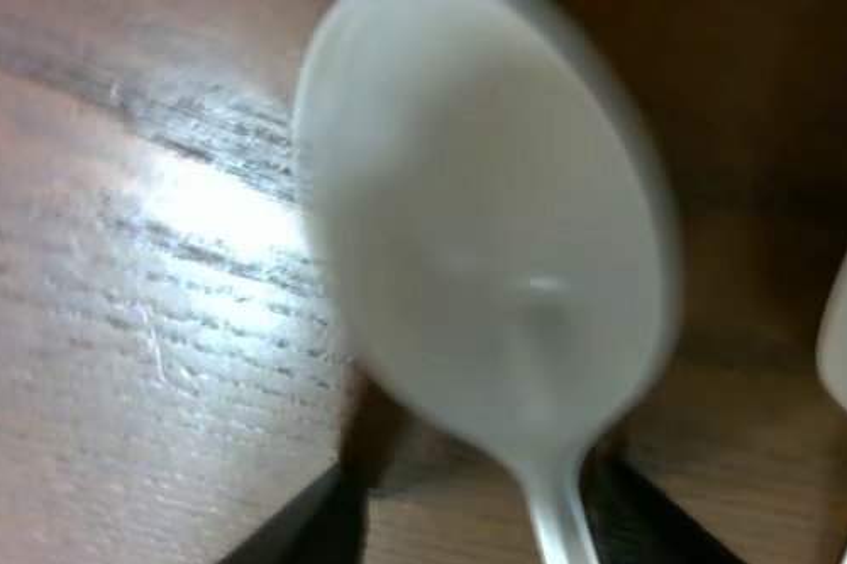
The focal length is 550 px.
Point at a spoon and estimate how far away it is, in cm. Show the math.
Location: (497, 237)
Opposite edges: (348, 327), (676, 265)
Size in the image = √((676 - 348)² + (327 - 265)²) = 334 px
Actual size ≈ 4.4 cm
Depth = focal length × actual size / size in the image = 550 × 4.4 / 334 = 7.2 cm
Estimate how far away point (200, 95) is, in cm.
6.1
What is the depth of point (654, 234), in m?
0.066
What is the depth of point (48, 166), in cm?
6.6
